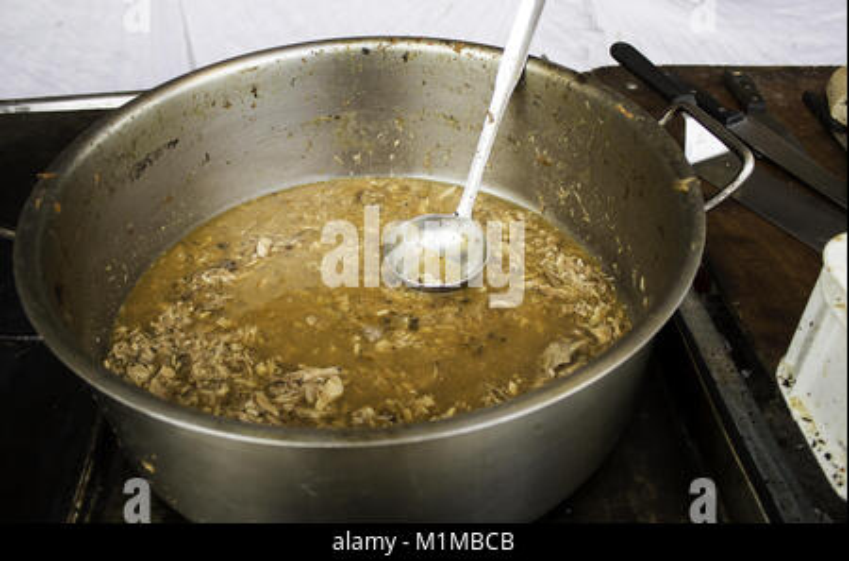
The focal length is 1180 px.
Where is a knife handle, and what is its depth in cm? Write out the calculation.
Position in the image: (670, 84)
Endpoints: (610, 48), (738, 121)
Apparent size = √((738 - 610)² + (121 - 48)²) = 147 px
Actual size ≈ 12.5 cm
Distance = focal length × actual size / apparent size = 1180 × 12.5 / 147 = 100.3 cm
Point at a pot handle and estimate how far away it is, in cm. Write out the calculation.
Position in the image: (725, 140)
Endpoints: (685, 102), (740, 184)
Apparent size = √((740 - 685)² + (184 - 102)²) = 99 px
Actual size ≈ 6.8 cm
Distance = focal length × actual size / apparent size = 1180 × 6.8 / 99 = 81.1 cm
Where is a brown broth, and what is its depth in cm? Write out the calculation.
Position in the image: (351, 337)
Endpoints: (117, 322), (623, 314)
Apparent size = √((623 - 117)² + (322 - 314)²) = 506 px
Actual size ≈ 38.2 cm
Distance = focal length × actual size / apparent size = 1180 × 38.2 / 506 = 89.1 cm
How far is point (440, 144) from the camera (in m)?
1.053
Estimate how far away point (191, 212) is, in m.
1.004
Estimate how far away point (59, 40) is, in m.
1.341
